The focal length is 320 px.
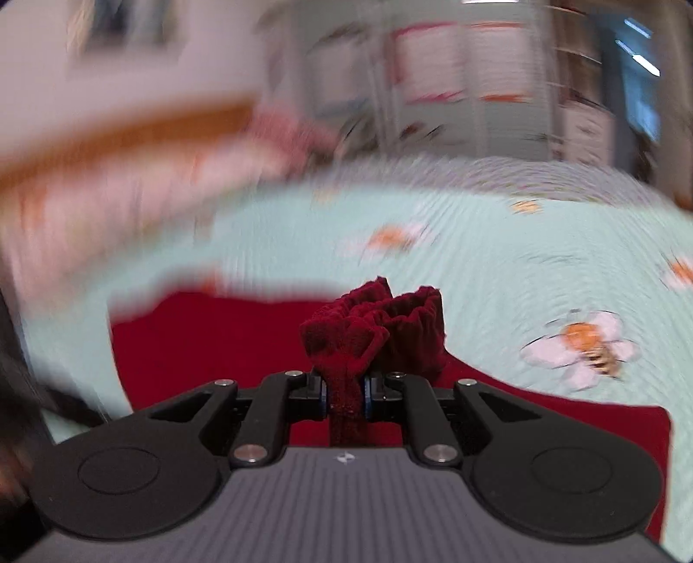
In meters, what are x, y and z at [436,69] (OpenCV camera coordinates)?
(0.624, -1.550, 1.868)

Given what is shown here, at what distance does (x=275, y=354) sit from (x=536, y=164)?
1309mm

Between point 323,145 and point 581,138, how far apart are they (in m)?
1.75

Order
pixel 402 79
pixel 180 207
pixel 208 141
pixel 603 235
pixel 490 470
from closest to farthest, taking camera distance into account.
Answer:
pixel 490 470 → pixel 603 235 → pixel 180 207 → pixel 208 141 → pixel 402 79

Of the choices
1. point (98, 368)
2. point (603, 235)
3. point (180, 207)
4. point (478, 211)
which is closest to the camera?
point (98, 368)

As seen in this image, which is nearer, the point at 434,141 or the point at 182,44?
the point at 182,44

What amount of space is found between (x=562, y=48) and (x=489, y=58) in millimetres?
569

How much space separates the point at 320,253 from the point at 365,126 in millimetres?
2179

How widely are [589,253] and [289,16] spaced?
287.8 centimetres

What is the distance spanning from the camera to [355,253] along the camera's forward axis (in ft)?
1.66

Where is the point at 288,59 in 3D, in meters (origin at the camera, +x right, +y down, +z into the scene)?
(-0.495, -1.839, 2.114)

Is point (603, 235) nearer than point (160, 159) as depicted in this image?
Yes

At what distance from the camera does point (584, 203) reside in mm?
629

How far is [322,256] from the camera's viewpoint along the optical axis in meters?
0.51

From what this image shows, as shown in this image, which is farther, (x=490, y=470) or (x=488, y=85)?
(x=488, y=85)

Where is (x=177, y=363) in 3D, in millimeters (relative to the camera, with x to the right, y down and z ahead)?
(-185, 83, 303)

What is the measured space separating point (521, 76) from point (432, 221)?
194.7cm

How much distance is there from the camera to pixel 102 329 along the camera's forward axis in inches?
15.49

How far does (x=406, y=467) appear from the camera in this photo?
5.4 centimetres

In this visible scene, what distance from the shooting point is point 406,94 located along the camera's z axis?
6.752ft

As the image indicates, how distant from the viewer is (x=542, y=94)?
1629 mm

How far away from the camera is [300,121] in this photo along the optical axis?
1362 mm

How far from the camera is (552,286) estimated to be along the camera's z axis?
1.129 ft
